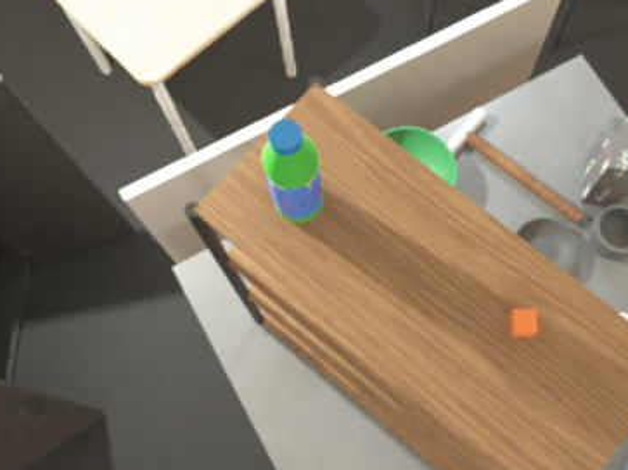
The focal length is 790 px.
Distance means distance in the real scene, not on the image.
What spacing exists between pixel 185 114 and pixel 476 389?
170.4cm

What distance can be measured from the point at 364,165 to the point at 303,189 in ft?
0.41

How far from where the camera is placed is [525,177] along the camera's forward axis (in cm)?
141.8

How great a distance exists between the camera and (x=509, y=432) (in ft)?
2.50

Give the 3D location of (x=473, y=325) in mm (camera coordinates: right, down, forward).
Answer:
(163, 93, 799)

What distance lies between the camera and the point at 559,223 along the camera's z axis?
4.546ft

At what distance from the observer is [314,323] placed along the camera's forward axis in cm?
99.8

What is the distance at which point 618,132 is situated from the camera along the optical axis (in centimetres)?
128.2

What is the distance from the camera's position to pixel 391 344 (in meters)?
0.80

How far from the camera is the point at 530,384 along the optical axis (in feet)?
2.55

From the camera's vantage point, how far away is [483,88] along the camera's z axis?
5.659 feet

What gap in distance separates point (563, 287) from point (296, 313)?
0.35m

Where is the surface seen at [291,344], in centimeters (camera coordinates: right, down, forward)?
(-3.7, 18.9, 136.6)

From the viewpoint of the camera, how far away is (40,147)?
65.03 inches

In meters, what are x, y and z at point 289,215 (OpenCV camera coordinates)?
(-0.024, -0.021, 0.826)
